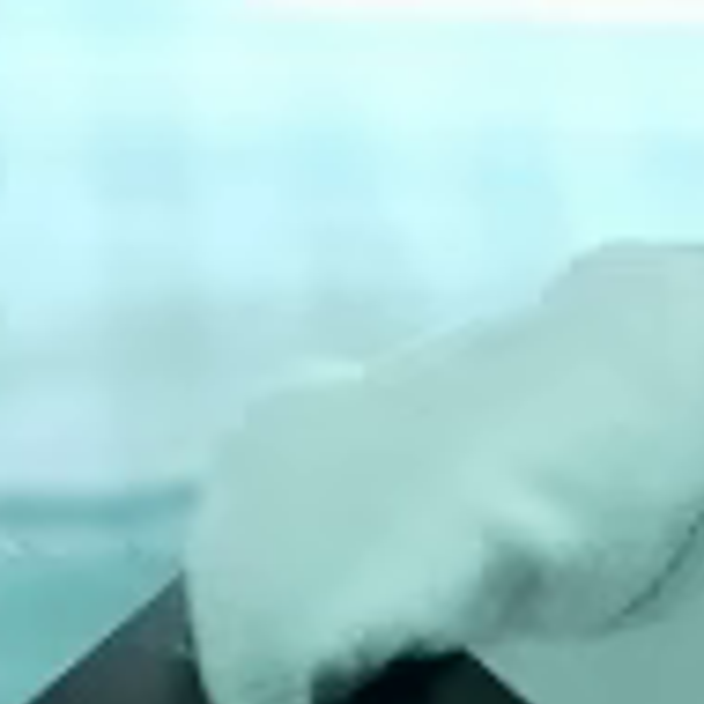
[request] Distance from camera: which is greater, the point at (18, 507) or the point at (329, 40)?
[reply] the point at (329, 40)
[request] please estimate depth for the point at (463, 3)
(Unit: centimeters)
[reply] 73.7 cm
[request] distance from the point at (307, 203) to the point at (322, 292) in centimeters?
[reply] 3.8 cm
